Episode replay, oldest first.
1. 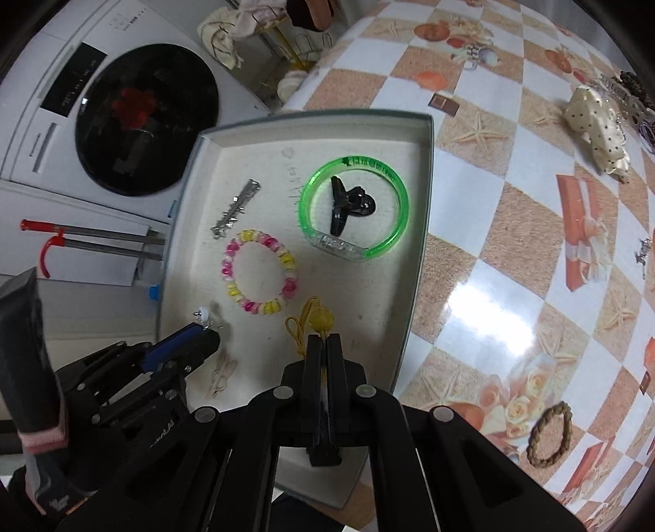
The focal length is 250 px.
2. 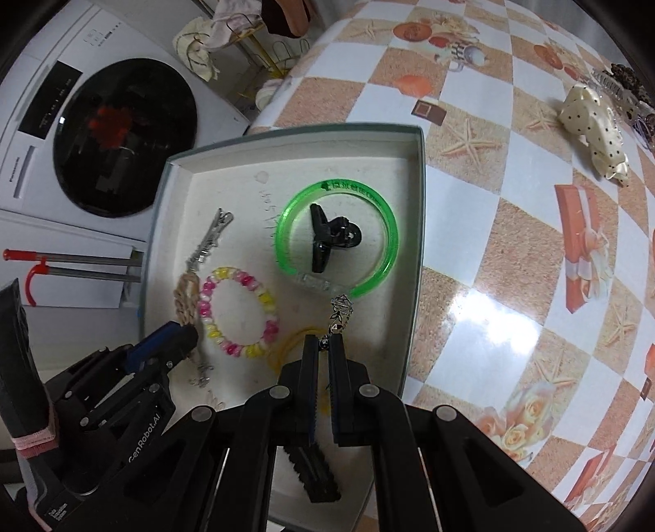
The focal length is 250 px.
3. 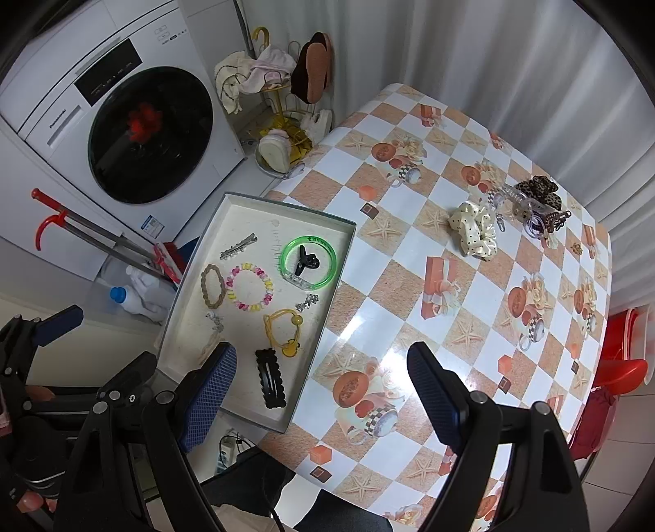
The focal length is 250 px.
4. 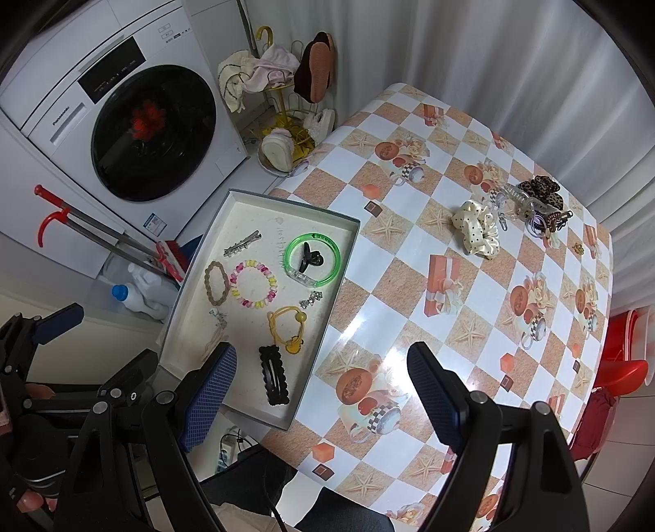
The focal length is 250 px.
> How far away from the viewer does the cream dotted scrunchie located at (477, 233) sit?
Roughly 31.2 cm from the viewpoint.
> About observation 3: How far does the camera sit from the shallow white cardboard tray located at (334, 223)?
The depth is 35.1 cm.
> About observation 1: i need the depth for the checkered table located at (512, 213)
About 13.9 cm from the camera.
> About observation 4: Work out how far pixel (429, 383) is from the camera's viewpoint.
Approximately 9.1 cm.
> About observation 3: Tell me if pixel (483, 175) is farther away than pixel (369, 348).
Yes.
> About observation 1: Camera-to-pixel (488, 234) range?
Its depth is about 14.5 cm.
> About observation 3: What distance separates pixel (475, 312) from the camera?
Depth: 32.5 cm.
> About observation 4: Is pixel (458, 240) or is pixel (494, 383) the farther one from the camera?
It would be pixel (458, 240).
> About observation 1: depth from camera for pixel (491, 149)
About 14.4 cm.
